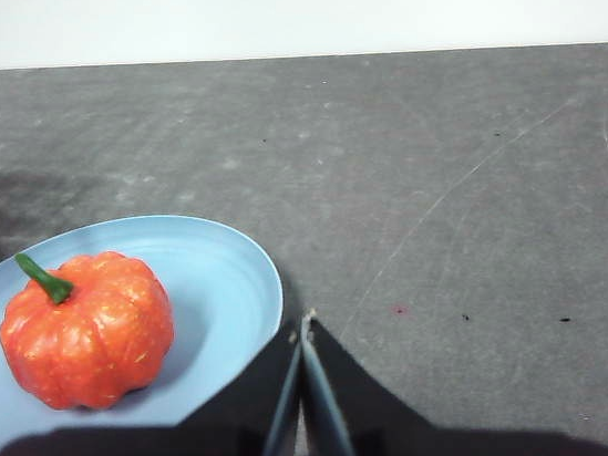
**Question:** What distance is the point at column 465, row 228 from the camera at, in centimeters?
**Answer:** 35.7cm

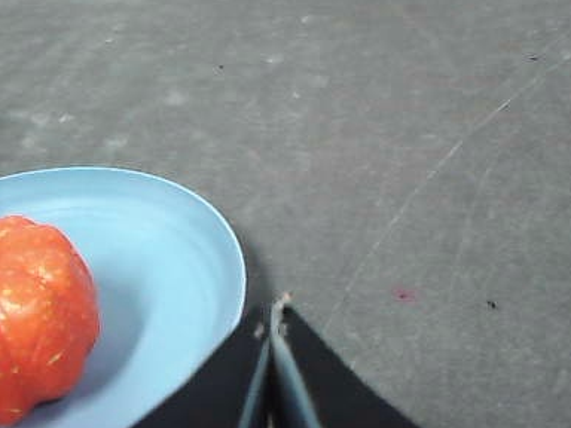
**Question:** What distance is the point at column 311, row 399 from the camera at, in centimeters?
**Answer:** 9.1cm

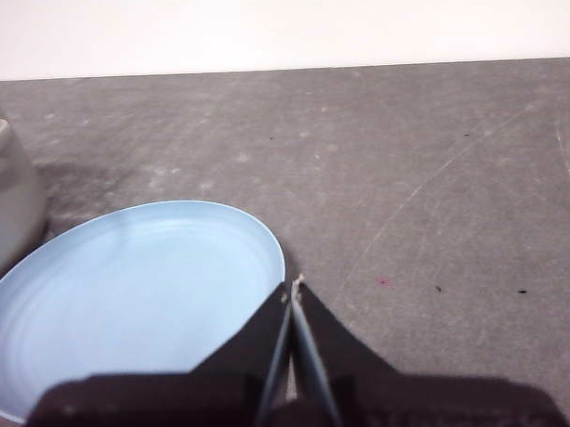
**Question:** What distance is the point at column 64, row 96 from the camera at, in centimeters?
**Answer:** 72.8cm

